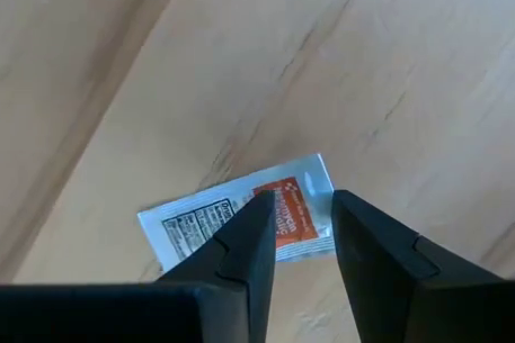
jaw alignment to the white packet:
0.043 metres left, 0.016 metres down.
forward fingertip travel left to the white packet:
0.014 metres.
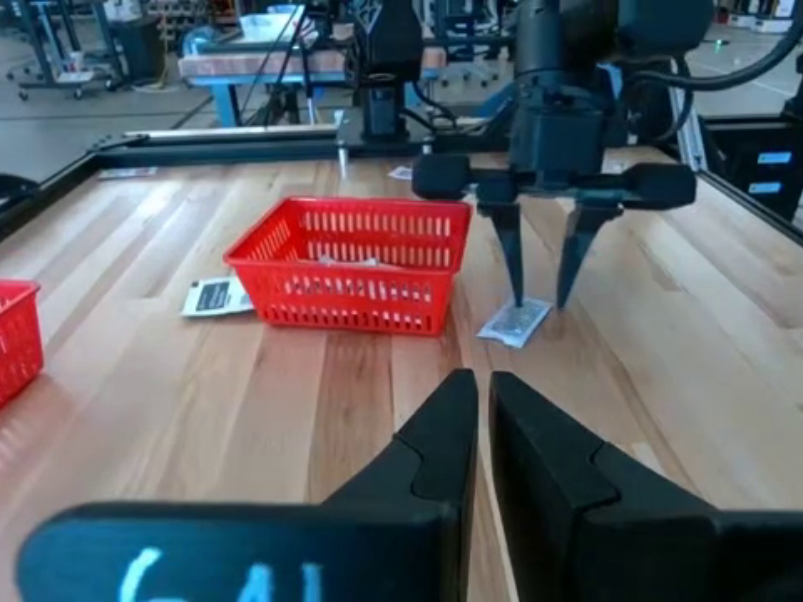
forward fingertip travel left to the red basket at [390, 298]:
0.233 metres.
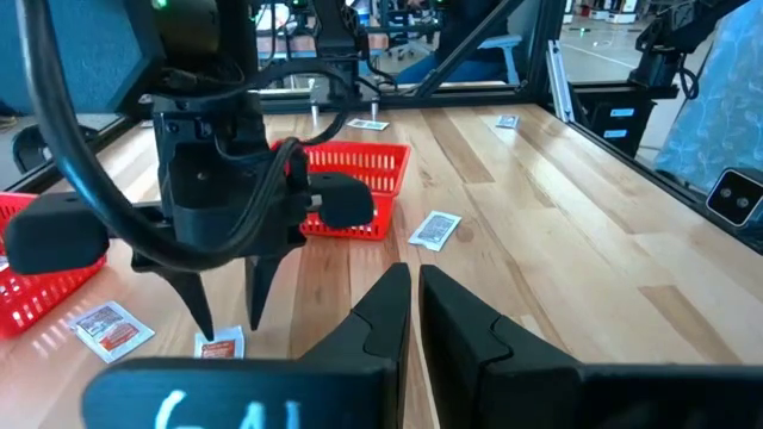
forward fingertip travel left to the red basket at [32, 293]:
0.145 metres.
